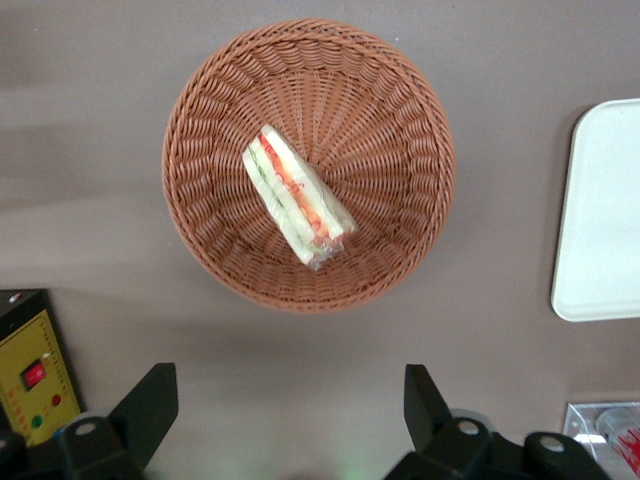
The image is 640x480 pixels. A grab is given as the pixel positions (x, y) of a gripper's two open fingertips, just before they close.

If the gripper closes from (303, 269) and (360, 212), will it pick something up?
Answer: Yes

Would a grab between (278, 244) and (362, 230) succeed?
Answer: Yes

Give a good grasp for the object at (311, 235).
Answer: [[270, 240], [338, 184]]

